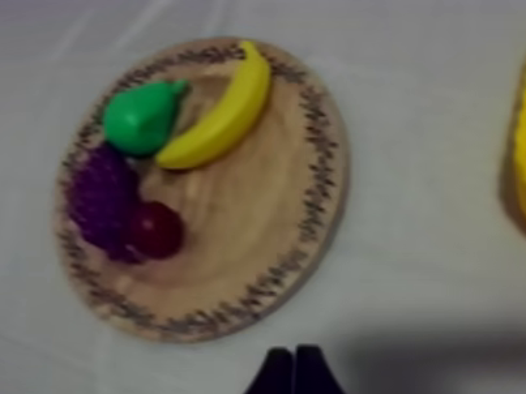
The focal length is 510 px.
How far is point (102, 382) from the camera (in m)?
0.433
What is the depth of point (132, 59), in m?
0.533
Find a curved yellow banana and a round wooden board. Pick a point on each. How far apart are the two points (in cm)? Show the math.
Curved yellow banana: at (217, 133), depth ≈ 43.5 cm
Round wooden board: at (256, 201), depth ≈ 44.6 cm
Difference across the image ≈ 6.9 cm
Depth difference = 44.6 - 43.5 = 1.1 cm
Total distance = sqrt(difference across the image^2 + depth difference^2) = sqrt(6.9^2 + 1.1^2) = 7.0 cm
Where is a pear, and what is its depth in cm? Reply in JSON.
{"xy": [140, 112], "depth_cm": 44.9}
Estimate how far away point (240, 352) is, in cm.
41.6
